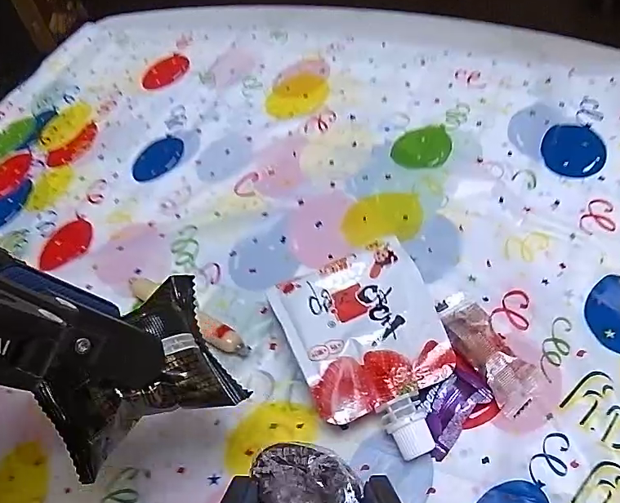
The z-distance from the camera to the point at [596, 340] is 27 cm.
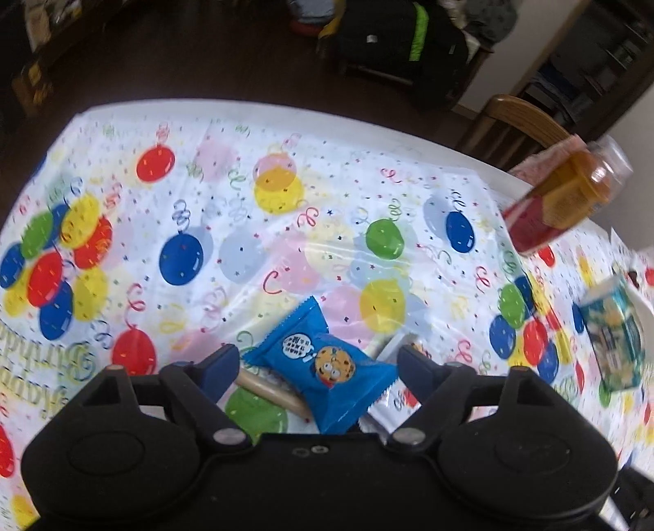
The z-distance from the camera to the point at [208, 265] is 23 cm.
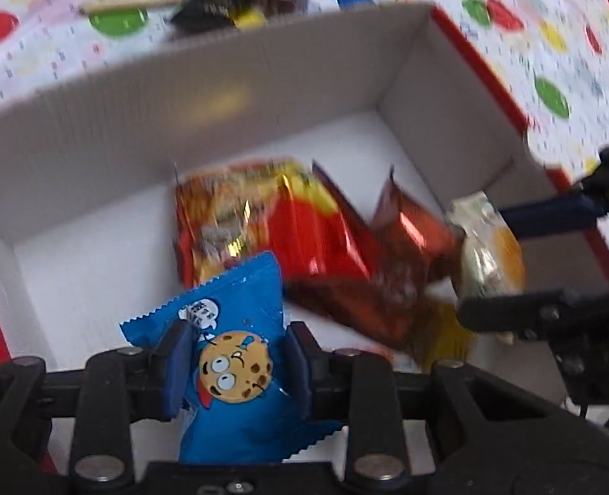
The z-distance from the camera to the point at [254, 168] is 23 cm.
